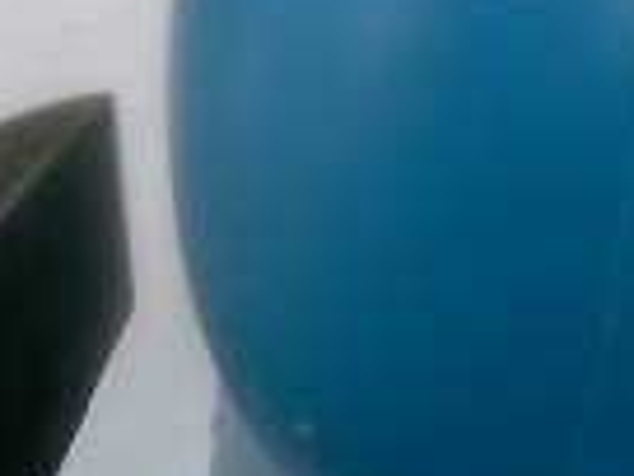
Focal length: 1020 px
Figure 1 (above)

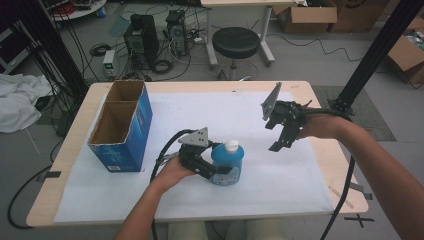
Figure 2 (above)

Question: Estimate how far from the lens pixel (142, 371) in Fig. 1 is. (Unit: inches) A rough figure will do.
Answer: It's 9 in away.

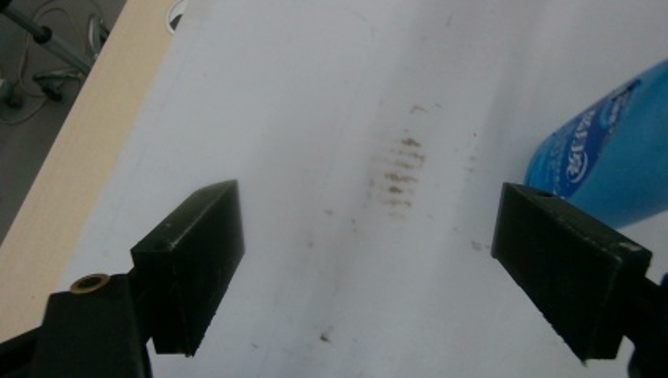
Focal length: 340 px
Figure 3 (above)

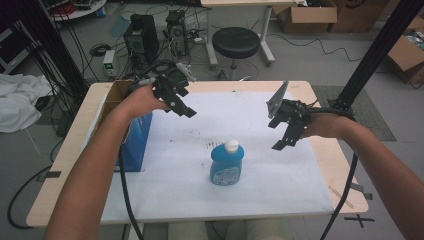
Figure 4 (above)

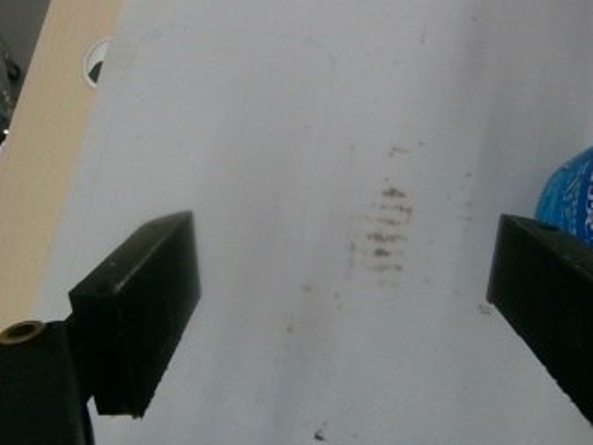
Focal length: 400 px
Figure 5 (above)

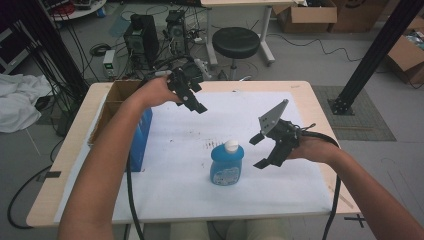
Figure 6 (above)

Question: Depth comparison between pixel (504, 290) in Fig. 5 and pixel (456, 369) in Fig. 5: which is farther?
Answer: It's pixel (456, 369) in Fig. 5.

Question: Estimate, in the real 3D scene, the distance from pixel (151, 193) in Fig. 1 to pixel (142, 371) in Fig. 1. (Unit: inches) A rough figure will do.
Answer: Straight line: 2 in.

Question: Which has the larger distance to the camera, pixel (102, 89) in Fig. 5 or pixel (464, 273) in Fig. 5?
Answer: Pixel (102, 89) in Fig. 5 is farther.

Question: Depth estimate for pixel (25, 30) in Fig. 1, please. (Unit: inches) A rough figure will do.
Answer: It's roughly 12 in from the lens.

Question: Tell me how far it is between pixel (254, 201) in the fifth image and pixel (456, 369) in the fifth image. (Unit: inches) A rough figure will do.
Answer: Looks like 7 in.

